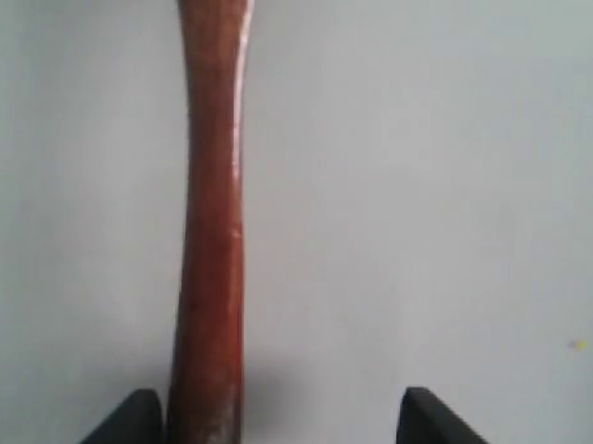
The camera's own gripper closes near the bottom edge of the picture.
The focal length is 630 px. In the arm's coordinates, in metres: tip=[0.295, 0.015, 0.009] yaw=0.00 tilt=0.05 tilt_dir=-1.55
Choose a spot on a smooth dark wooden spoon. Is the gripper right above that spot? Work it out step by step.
Smooth dark wooden spoon: pixel (205, 405)
Going straight down, the gripper lands at: (279, 392)
Offset right in the image: about -0.013 m
Offset up in the image: about 0.013 m, after correcting for the viewing angle (in raw pixels, the point is below the landing spot)
Image right, in the arm's axes = (cos(yaw), sin(yaw)) = (cos(0.00), sin(0.00)) = (1.000, 0.000)
Image up, in the arm's axes = (-sin(yaw), cos(yaw)) = (0.000, 1.000)
Move = offset right * image right + offset up * image up = -0.013 * (1.000, 0.000) + 0.013 * (0.000, 1.000) = (-0.013, 0.013) m
Target = tip + move = (0.295, 0.015) + (-0.013, 0.013) = (0.282, 0.028) m
Length of the move = sqrt((-0.013)^2 + 0.013^2) = 0.018 m
Lined up (within 0.02 m)? 0.018 < 0.02, so yes
